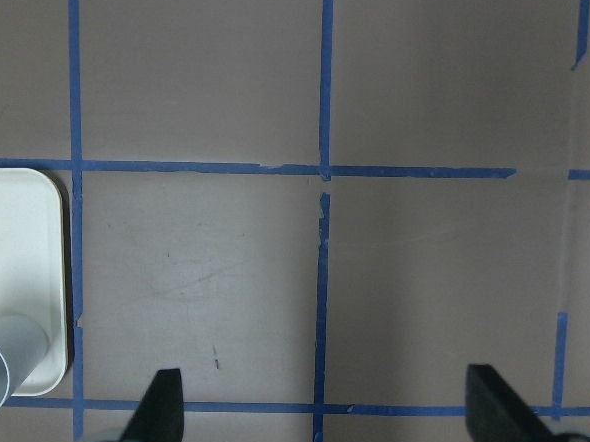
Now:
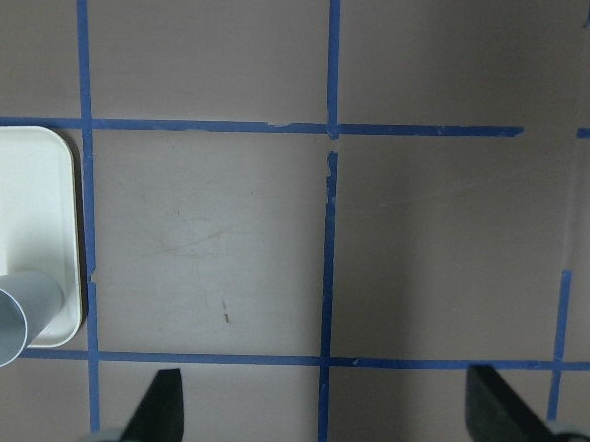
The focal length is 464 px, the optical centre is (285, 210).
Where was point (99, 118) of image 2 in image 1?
[89, 159]
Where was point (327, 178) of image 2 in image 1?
[320, 220]
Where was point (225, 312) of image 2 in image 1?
[215, 357]
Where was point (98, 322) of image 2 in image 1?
[84, 369]
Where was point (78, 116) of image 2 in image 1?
[68, 158]
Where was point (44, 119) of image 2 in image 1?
[33, 160]
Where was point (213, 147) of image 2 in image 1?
[204, 189]
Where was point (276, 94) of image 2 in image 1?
[268, 136]
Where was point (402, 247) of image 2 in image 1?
[396, 290]
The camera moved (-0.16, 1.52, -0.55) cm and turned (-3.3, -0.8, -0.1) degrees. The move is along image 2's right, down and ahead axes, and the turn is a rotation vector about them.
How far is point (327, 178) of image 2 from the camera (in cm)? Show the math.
In image 1: (320, 220)
Lens distortion: small
Corrected for the turn = (320, 220) rotated by (3.3, 0.8, 0.1) degrees = (327, 193)
Shift in y = 193 - 178 = 15 px
Pixels from centre = 193 - 210 = -17 px
Depth = (focal length * move down - pixels from centre * move ahead) / shift = (464 * 1.52 - (-17) * (-0.55)) / 15 = (705.28 - 9.35) / 15 = 695.93 / 15 = 46.4 cm
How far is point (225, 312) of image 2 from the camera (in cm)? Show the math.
In image 1: (215, 357)
Lens distortion: small
Corrected for the turn = (215, 357) rotated by (3.3, 0.8, 0.1) degrees = (222, 328)
Shift in y = 328 - 312 = 16 px
Pixels from centre = 328 - 210 = 118 px
Depth = (focal length * move down - pixels from centre * move ahead) / shift = (464 * 1.52 - 118 * (-0.55)) / 16 = (705.28 - (-64.9)) / 16 = 770.18 / 16 = 48.1 cm
